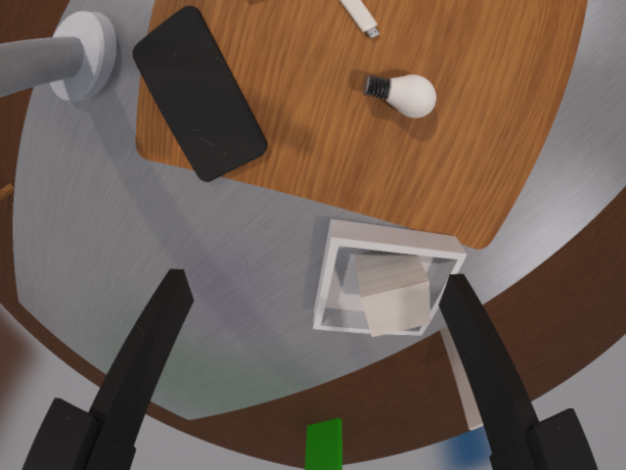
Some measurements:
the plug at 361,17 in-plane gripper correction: 3.0 centimeters right; 12.8 centimeters up
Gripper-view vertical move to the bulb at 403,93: Up
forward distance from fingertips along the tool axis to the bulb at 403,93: 11.1 centimeters
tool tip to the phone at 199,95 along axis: 13.3 centimeters
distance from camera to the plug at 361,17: 15.2 centimeters
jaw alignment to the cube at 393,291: 6.2 centimeters right; 7.7 centimeters down
